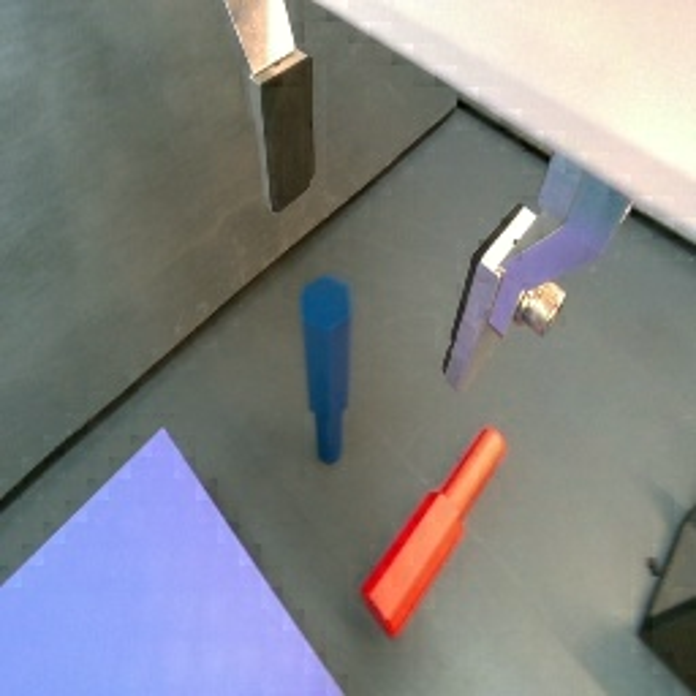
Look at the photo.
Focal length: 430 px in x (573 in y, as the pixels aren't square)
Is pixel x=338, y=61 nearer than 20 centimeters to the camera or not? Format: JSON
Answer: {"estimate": false}
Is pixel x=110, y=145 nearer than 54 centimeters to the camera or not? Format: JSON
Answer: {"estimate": true}
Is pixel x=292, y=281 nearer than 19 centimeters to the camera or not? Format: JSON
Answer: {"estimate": false}
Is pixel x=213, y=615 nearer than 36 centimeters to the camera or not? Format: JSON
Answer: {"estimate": true}
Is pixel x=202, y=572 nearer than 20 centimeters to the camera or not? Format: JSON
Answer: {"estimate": true}
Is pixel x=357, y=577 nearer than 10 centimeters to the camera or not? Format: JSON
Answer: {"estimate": false}
